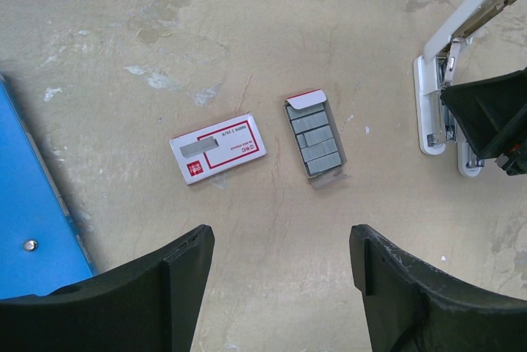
Q: In which lateral direction, left or right, does the blue board at x=26, y=208 sit relative to the gripper?
A: left
Q: what's the forward distance to the blue board at x=26, y=208 from the fingertips along the gripper's pointing direction
(in cm) Just the number.
A: 4.1
